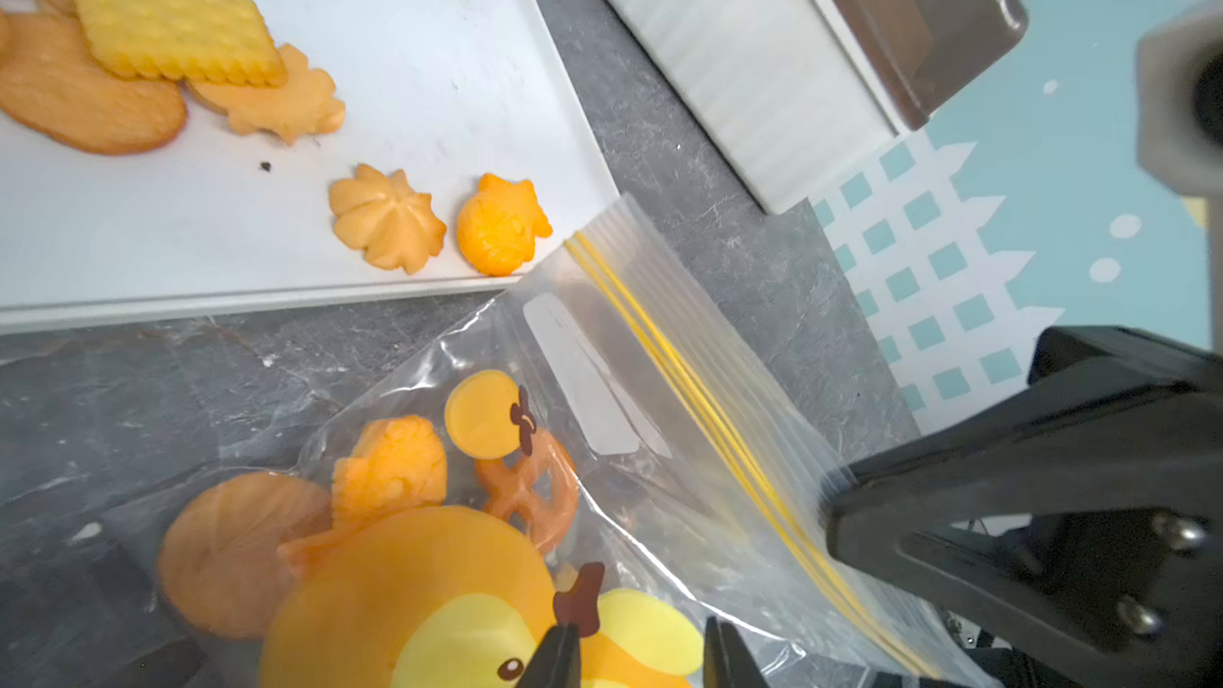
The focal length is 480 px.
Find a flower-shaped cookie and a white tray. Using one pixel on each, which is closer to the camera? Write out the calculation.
Flower-shaped cookie: at (390, 226), depth: about 18.6 cm
White tray: at (175, 232), depth: about 14.8 cm
Depths: 14.8 < 18.6
Answer: white tray
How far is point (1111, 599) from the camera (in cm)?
10.7
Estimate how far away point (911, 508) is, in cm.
11.0
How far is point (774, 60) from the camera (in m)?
0.370
